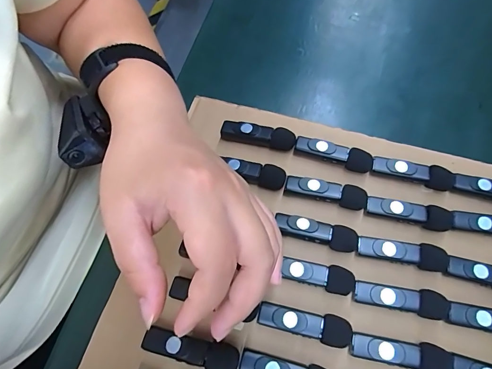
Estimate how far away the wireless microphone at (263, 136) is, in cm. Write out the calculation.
Opposite edges: (221, 128), (296, 142)
Physical span across the line of sight ~ 6.6 cm
Span in pixels = sqrt((296 - 221)**2 + (142 - 128)**2) = 76 px
Focal length ~ 340 px
Depth = focal length * physical span / span in pixels = 340 * 6.6 / 76 = 29.5 cm
